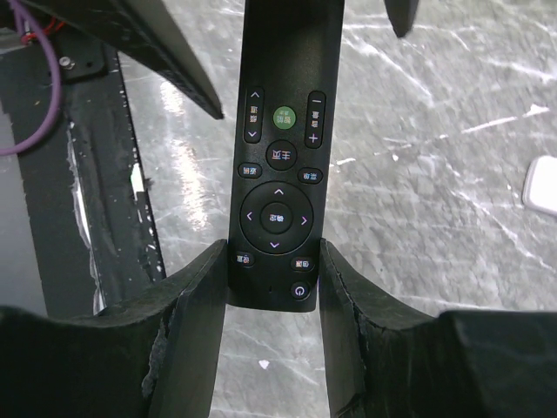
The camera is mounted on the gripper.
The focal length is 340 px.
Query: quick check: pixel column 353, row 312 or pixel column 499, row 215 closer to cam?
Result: pixel column 353, row 312
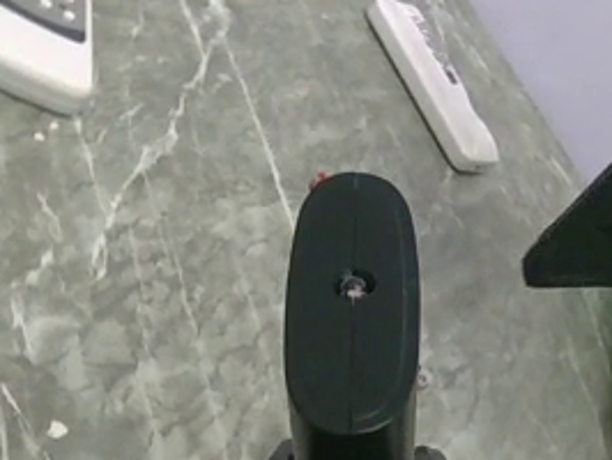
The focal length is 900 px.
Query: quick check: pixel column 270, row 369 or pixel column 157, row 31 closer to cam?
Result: pixel column 270, row 369
